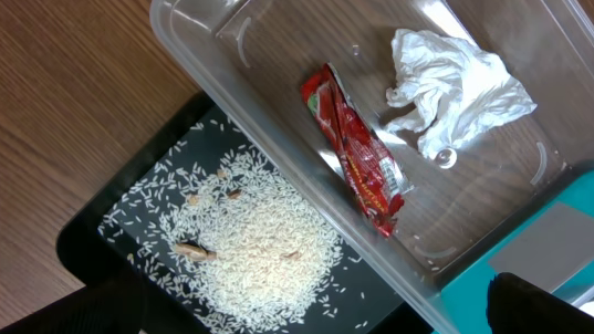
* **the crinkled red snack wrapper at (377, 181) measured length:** 13.4 cm
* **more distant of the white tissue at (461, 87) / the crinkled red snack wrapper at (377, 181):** the crinkled red snack wrapper
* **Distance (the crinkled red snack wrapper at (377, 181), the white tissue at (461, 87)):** 9.6 cm
